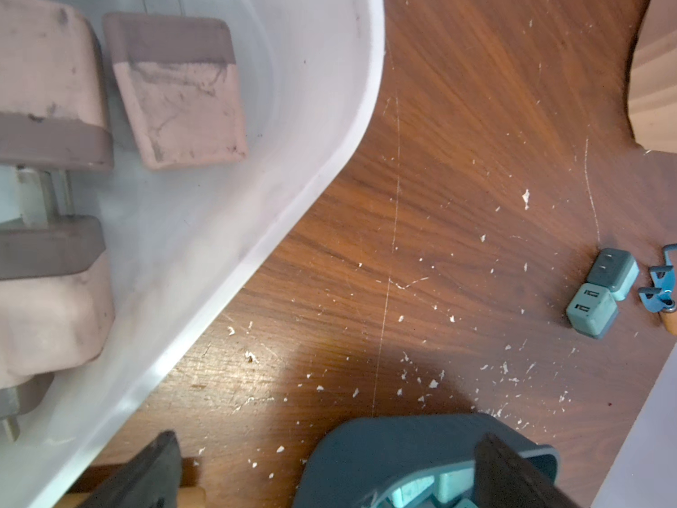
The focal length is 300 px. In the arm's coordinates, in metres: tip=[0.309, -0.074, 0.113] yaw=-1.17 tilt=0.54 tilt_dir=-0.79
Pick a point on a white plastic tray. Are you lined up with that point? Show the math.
White plastic tray: at (313, 89)
Where the gripper would land: (246, 314)
Gap right in the image ≈ 0.027 m
Gap up in the image ≈ 0.105 m
Image right, in the arm's axes = (cos(yaw), sin(yaw)) = (cos(-1.17), sin(-1.17)) = (0.390, -0.921)
Image up, in the arm's axes = (-sin(yaw), cos(yaw)) = (0.921, 0.390)
Move = gap right × image right + gap up × image up = 0.027 × (0.390, -0.921) + 0.105 × (0.921, 0.390) = (0.107, 0.016) m
Target = tip + move = (0.309, -0.074) + (0.107, 0.016) = (0.416, -0.058) m
Distance to move = √(0.107² + 0.016²) = 0.108 m
Lined up (within 0.02 m)? 0.108 ≥ 0.02, so no
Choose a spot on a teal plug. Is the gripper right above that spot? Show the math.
Teal plug: at (591, 311)
Where the gripper would land: (246, 314)
Gap right in the image ≈ 0.345 m
Gap up in the image ≈ -0.060 m
Image right, in the arm's axes = (cos(yaw), sin(yaw)) = (cos(-1.17), sin(-1.17)) = (0.390, -0.921)
Image up, in the arm's axes = (-sin(yaw), cos(yaw)) = (0.921, 0.390)
Move = gap right × image right + gap up × image up = 0.345 × (0.390, -0.921) + (-0.060) × (0.921, 0.390) = (0.079, -0.341) m
Target = tip + move = (0.309, -0.074) + (0.079, -0.341) = (0.388, -0.415) m
Distance to move = √(0.079² + (-0.341)²) = 0.350 m
Lined up (within 0.02 m)? 0.350 ≥ 0.02, so no
